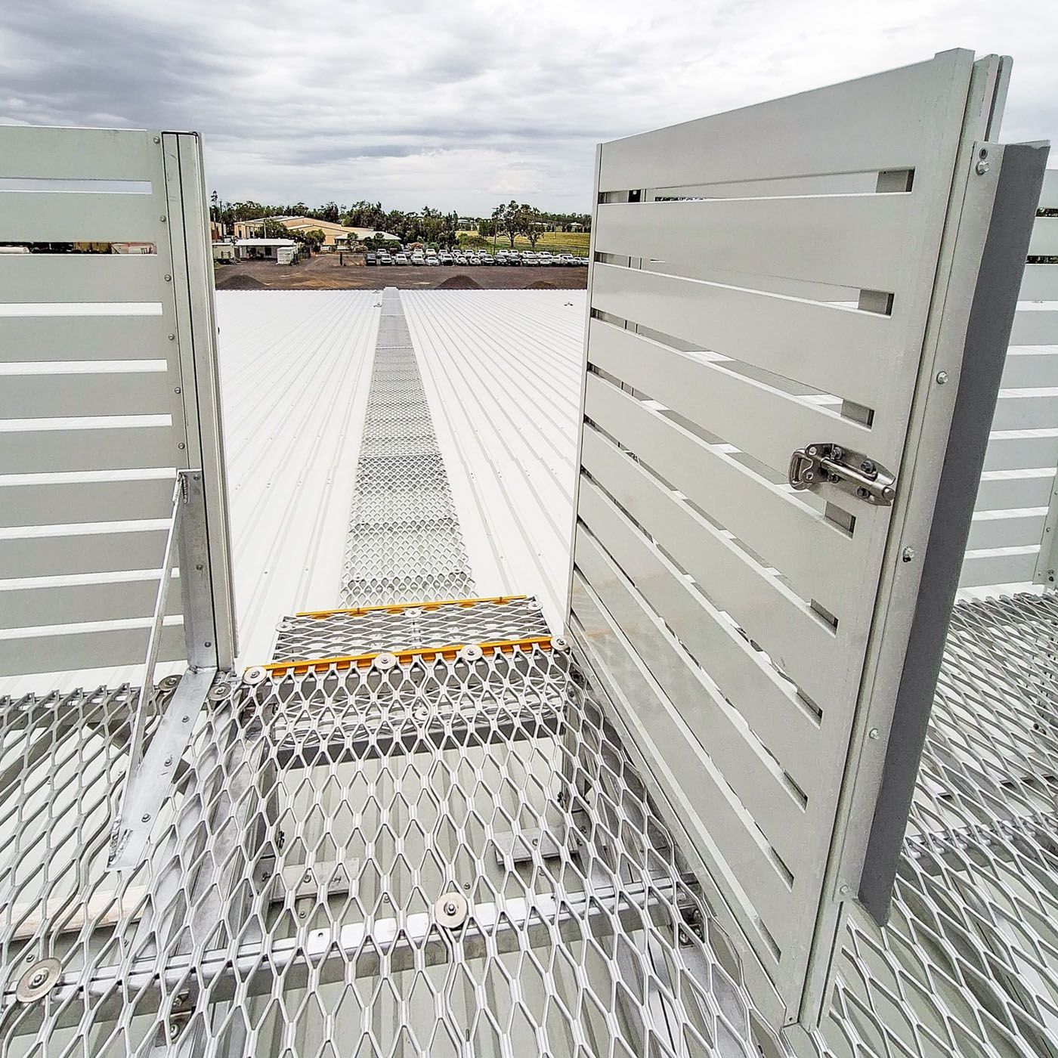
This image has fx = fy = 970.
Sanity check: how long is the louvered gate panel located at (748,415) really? ~115 cm.
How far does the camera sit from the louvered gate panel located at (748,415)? ~126 cm.
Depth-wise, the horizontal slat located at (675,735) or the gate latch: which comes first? The gate latch.
